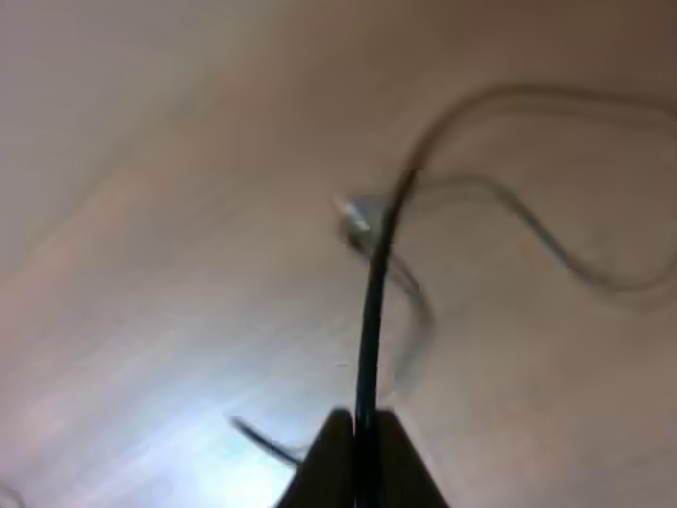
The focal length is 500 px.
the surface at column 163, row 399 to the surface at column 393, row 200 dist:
0.249 m.
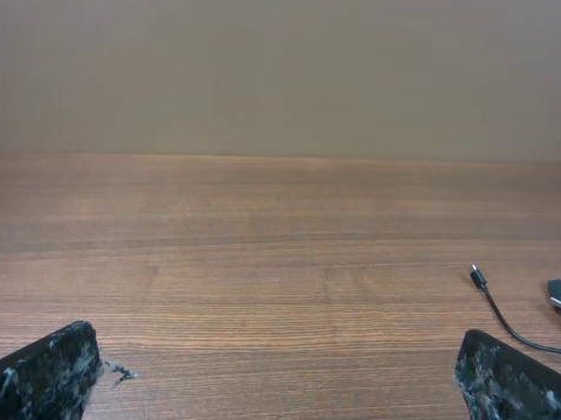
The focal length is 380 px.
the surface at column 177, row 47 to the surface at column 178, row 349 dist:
0.419 m.
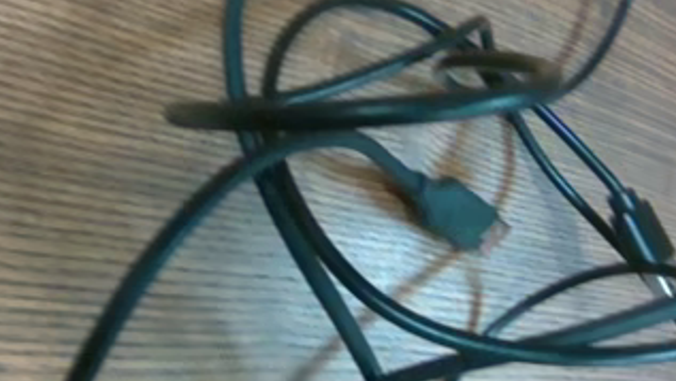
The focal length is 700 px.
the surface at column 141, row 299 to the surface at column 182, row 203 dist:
0.023 m.
